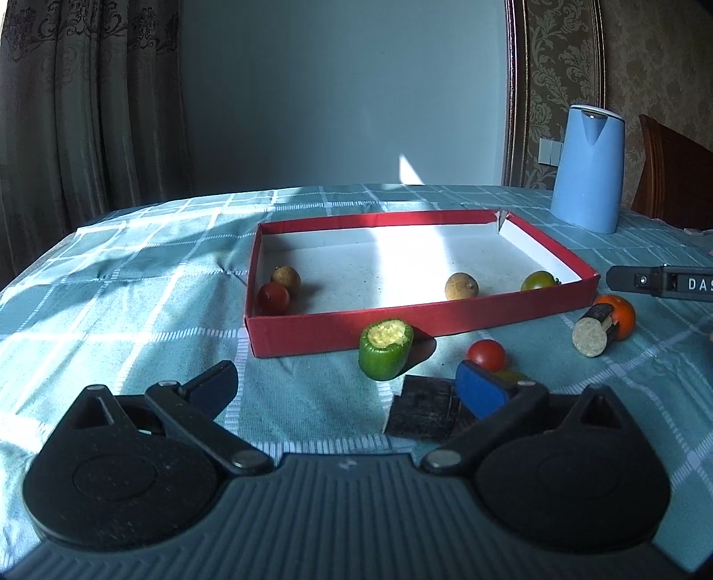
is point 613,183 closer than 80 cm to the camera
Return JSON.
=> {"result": true}
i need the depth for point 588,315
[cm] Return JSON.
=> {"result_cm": 20.9}
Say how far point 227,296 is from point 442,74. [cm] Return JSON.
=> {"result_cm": 110.3}
